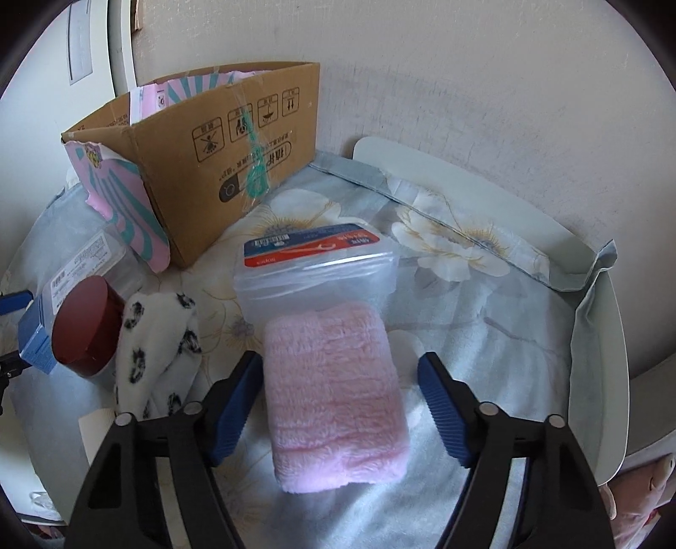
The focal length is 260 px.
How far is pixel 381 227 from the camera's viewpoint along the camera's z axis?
0.189m

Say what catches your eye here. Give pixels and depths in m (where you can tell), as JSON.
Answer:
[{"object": "folded pink fluffy cloth", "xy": [335, 397], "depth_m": 0.086}, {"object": "jar", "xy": [86, 327]}, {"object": "clear lidded box", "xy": [317, 263]}]

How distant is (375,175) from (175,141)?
0.558 feet

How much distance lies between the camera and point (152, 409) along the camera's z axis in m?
0.078

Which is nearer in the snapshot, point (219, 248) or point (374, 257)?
point (374, 257)

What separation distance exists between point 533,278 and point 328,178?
8.04 inches

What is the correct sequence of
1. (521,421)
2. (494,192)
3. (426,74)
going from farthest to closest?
(494,192) → (426,74) → (521,421)

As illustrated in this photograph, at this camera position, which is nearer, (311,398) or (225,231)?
(311,398)

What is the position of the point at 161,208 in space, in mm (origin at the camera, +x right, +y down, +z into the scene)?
(-94, -43, 110)

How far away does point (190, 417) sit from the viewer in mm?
66

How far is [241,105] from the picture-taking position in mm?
119

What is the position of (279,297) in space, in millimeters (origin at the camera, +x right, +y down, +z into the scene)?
(-28, 4, 120)

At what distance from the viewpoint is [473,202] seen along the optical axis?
0.198m

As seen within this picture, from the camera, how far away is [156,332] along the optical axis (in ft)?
0.293

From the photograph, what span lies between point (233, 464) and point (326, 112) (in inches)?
10.96

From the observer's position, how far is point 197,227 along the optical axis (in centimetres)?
14.4

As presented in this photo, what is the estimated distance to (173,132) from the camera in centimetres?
9.1

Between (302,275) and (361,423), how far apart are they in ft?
0.222
